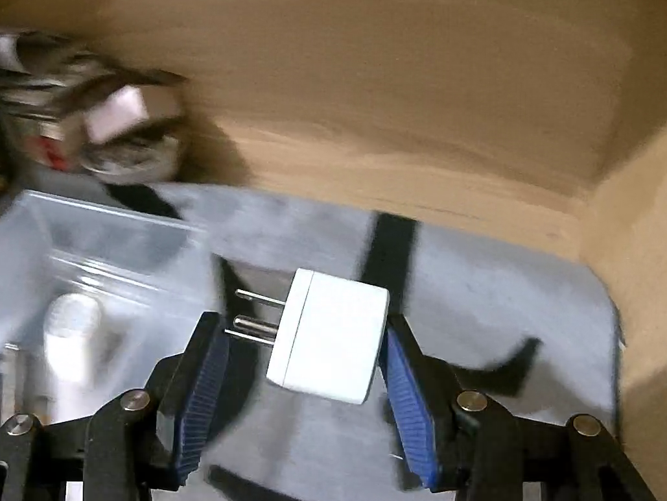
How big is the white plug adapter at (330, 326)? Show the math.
True span: about 3.5 cm
Edge pixels: (314, 394), (343, 278)
Span in pixels = sqrt((343 - 314)^2 + (394 - 278)^2) = 120 px
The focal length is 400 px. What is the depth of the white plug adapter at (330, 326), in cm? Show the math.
Distance from the camera = focal length * true span / span in pixels = 400 * 3.5 / 120 = 11.7 cm
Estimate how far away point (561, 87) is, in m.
0.282
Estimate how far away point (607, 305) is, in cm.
23.7
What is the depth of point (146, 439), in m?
0.067
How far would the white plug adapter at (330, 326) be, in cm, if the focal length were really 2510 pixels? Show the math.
Distance from the camera = focal length * true span / span in pixels = 2510 * 3.5 / 120 = 73.2 cm
